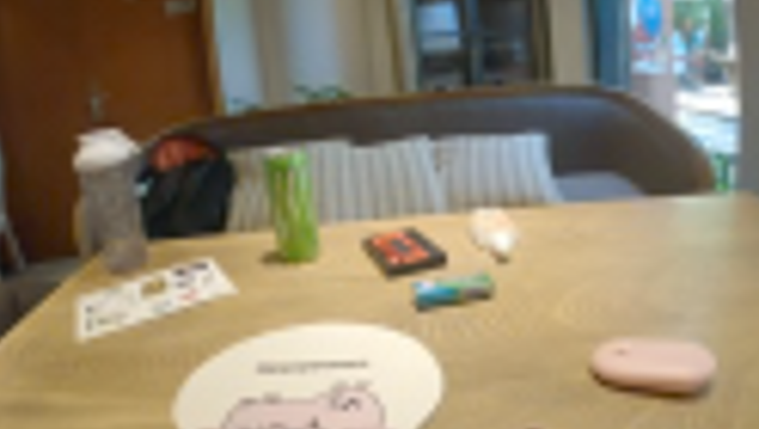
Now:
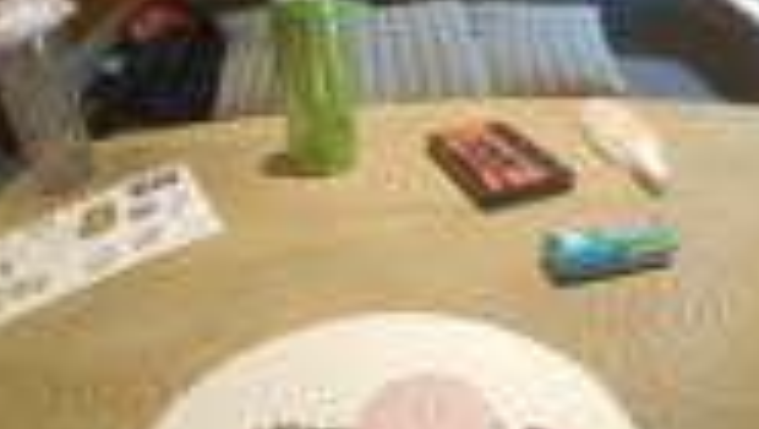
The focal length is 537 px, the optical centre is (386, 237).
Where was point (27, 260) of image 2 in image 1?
[107, 306]
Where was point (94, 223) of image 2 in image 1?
[152, 288]
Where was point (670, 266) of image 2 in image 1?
[492, 298]
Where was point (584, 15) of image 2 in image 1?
[530, 142]
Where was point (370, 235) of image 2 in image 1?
[320, 292]
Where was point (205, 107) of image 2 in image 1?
[219, 224]
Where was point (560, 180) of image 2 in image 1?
[437, 258]
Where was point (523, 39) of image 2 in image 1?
[476, 168]
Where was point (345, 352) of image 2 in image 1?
[298, 339]
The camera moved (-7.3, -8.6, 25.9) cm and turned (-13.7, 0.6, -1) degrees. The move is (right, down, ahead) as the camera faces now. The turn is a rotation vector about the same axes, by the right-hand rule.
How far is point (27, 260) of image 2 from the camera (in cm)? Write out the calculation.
In image 1: (107, 306)
Lens distortion: too large to triangulate
Depth: about 38.0 cm
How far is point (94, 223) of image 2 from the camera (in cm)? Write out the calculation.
In image 1: (152, 288)
Lens distortion: too large to triangulate
Depth: about 41.6 cm
